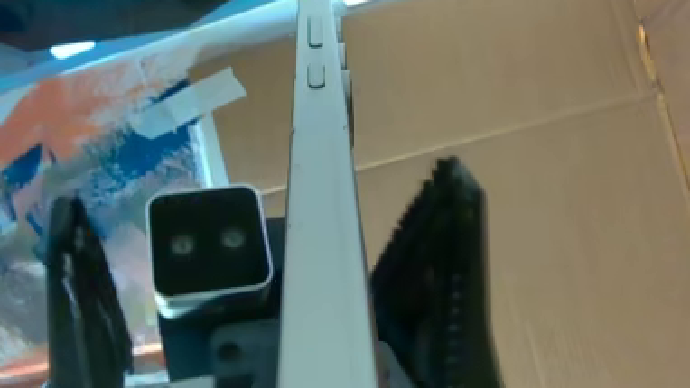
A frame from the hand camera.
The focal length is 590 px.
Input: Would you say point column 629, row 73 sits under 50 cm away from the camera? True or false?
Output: False.
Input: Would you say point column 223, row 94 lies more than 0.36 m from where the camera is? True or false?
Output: True.
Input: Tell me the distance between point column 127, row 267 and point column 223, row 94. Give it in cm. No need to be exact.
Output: Estimated: 30 cm.
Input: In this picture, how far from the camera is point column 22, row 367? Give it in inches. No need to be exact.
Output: Estimated at 36 in.
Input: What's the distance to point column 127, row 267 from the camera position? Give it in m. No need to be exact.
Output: Roughly 0.87 m from the viewpoint.
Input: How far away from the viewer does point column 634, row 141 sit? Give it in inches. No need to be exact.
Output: That's 28 in.
